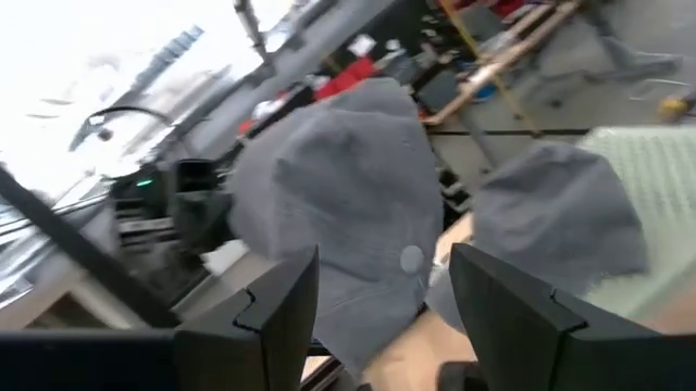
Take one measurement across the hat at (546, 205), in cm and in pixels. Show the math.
Physical size ≈ 16.6 cm
Edges: (488, 177), (646, 254)
Size in pixels = √((646 - 488)² + (254 - 177)²) = 176 px
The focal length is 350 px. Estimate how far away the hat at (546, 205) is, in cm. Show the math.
Distance = focal length · physical size / size in pixels = 350 · 16.6 / 176 = 33.0 cm
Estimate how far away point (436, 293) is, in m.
0.361
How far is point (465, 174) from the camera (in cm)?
340.5
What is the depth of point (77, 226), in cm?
58.4
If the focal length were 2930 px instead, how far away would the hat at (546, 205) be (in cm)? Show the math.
Distance = focal length · physical size / size in pixels = 2930 · 16.6 / 176 = 276.4 cm
